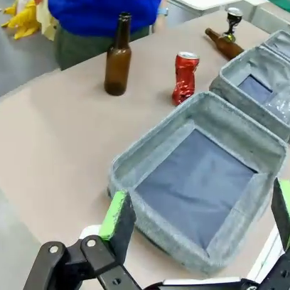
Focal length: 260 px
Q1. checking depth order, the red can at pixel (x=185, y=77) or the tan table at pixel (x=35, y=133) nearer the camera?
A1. the tan table

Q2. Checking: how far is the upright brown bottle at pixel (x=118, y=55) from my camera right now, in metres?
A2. 0.517 metres

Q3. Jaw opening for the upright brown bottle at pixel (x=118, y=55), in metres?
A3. 0.050 metres

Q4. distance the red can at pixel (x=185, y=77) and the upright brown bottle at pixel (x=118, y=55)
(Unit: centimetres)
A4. 15.3 centimetres

